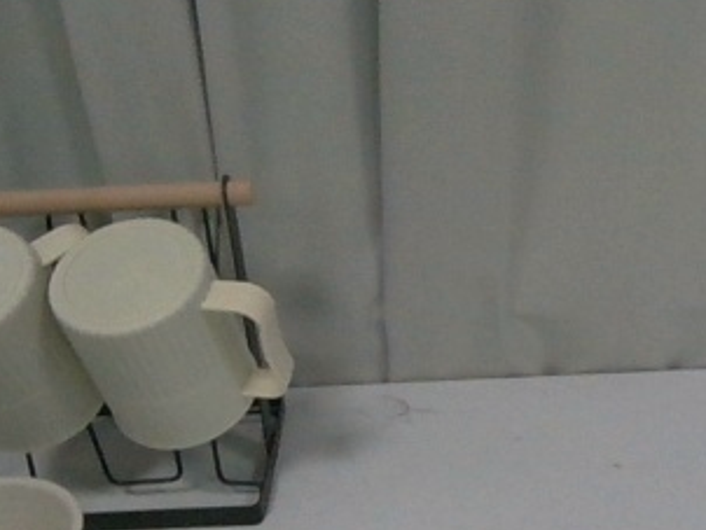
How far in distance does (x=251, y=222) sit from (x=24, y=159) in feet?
0.437

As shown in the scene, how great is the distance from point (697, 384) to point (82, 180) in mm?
420

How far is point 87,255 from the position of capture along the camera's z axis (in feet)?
1.520

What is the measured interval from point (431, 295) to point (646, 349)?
0.158 m

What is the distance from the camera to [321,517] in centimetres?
52.0

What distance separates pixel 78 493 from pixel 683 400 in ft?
1.278

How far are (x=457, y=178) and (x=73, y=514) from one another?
292 millimetres

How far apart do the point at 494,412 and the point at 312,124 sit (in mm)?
218

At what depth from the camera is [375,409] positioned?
621 millimetres

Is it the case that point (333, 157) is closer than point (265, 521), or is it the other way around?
point (265, 521)

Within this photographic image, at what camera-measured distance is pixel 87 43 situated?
20.98 inches

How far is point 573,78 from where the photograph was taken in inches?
20.85

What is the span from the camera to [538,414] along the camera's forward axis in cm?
59.9

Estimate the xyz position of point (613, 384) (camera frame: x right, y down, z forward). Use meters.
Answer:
(0.181, 0.082, 0.629)

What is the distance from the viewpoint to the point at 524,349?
2.068 feet

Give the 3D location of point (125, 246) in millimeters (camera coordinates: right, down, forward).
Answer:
(-109, -8, 465)

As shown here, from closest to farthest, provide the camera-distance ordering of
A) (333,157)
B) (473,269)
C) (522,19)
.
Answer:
(522,19) → (333,157) → (473,269)

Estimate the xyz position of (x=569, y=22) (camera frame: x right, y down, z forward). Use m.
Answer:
(0.118, -0.131, 0.515)

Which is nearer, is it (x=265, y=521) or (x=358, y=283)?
(x=265, y=521)

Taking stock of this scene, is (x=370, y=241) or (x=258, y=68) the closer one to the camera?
(x=258, y=68)

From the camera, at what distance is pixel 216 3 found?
0.515 meters

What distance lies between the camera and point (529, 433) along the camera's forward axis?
0.583 m

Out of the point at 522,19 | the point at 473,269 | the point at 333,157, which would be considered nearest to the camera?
the point at 522,19
